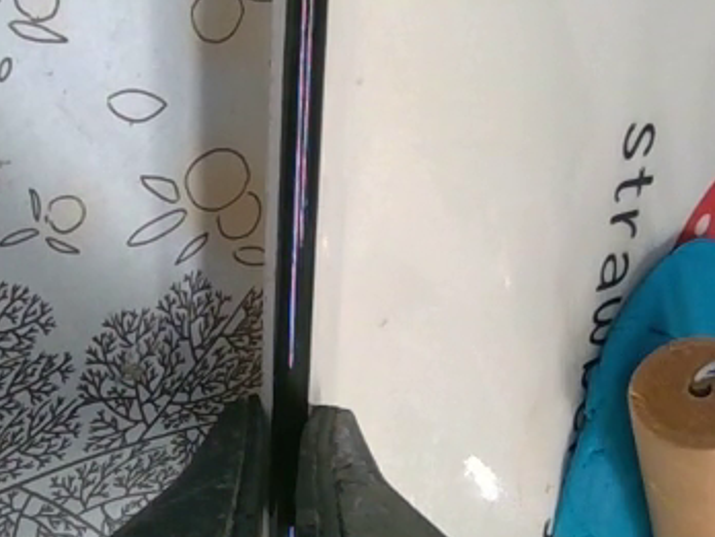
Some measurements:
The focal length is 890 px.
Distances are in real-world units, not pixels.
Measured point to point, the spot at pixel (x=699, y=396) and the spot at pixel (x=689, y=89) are 69 mm apart.
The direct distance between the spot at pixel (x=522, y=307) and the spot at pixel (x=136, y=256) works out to 91 mm.
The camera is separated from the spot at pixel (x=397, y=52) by 147 mm.
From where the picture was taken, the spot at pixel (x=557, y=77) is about 174 mm away.
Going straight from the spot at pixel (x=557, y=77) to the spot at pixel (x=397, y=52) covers 42 mm.
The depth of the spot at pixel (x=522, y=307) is 190 mm.
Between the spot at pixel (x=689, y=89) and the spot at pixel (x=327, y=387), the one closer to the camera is the spot at pixel (x=327, y=387).
